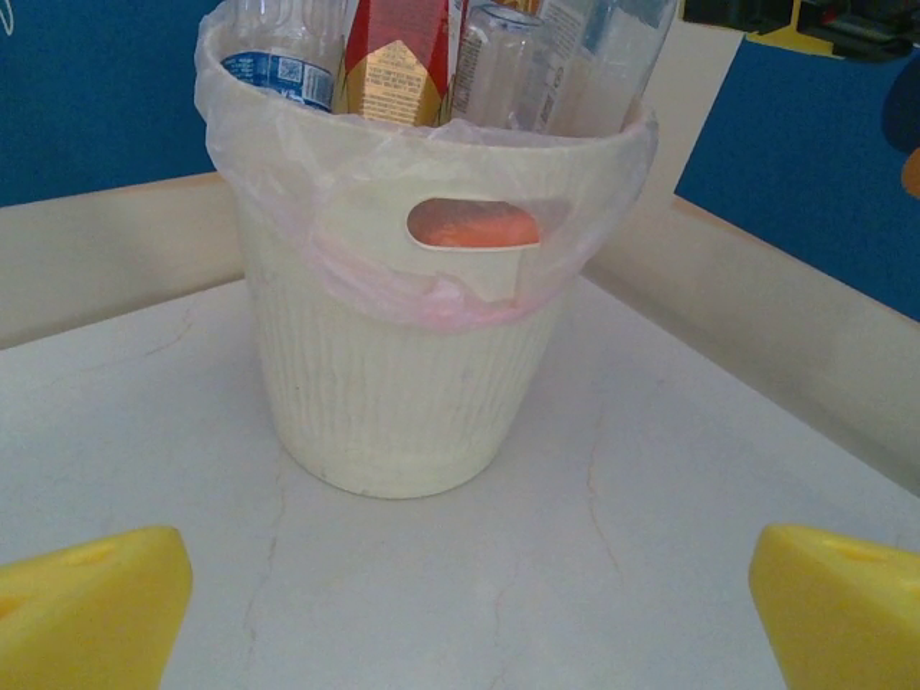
Aiming the tool tip at the blue label seen at 298,79 without moving forward requires 0.093m left and 0.069m up.
The lateral shift required before the jaws line up with the tall round cream-white plastic bin seen at 394,408 is 0.047m left.
Ignoring sideways offset, the blue label seen at 298,79 is ahead of the fingertips along the approach axis by 0.271m.
Moving straight along its axis, the tool tip reaches the level of the tall round cream-white plastic bin seen at 394,408 after 0.247m.
